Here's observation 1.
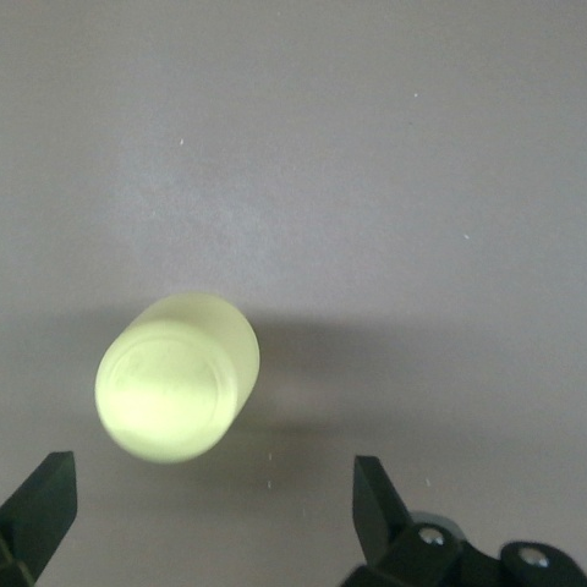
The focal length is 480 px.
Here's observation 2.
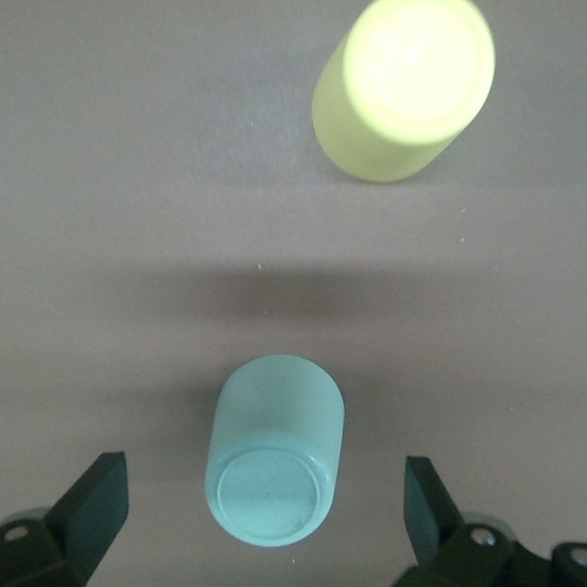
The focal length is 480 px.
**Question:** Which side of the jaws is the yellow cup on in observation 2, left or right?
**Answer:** Right.

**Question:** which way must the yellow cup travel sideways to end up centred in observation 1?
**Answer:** Right.

